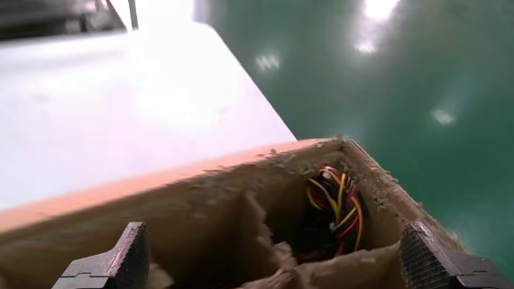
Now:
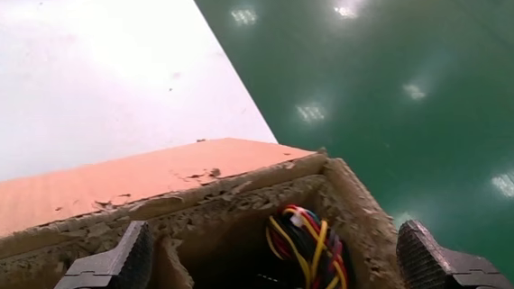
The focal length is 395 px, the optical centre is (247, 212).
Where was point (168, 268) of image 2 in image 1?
[249, 207]
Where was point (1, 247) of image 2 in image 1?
[159, 192]
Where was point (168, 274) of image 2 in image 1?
[249, 211]
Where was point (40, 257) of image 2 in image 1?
[178, 200]
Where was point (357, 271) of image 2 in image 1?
[370, 207]
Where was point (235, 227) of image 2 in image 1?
[287, 187]
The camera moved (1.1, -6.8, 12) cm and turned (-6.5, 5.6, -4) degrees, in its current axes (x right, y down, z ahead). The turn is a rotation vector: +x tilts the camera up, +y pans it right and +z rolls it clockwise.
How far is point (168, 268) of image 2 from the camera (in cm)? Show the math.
Same point in image 1: (249, 207)
Lens distortion: small
Without the rotation = (249, 207) rotated by (6.5, -5.6, 4) degrees = (212, 161)
Shift in y = 161 - 268 = -107 px
Pixels from centre = 161 - 212 = -51 px
Depth = (focal length × move down - pixels from centre × move ahead) / shift = (395 × (-6.8) - (-51) × 12) / (-107) = (-2686 - (-612)) / (-107) = -2074 / (-107) = 19.4 cm
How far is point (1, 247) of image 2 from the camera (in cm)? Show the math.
Same point in image 1: (159, 192)
Lens distortion: small
Without the rotation = (159, 192) rotated by (6.5, -5.6, 4) degrees = (119, 138)
Shift in x = 119 - 1 = 118 px
Pixels from centre = 119 - 247 = -128 px
Depth = (focal length × move right - pixels from centre × move ahead) / shift = (395 × 1.1 - (-128) × 12) / 118 = (434.5 - (-1536)) / 118 = 1970.5 / 118 = 16.7 cm
